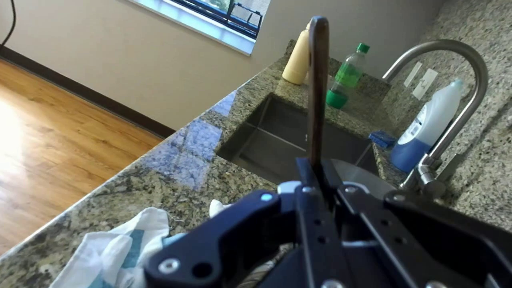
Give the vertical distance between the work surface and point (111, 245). 48 millimeters
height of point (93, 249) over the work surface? 47 millimeters
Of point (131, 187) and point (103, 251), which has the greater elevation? point (103, 251)
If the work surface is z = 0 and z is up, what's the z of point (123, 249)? 49 millimeters
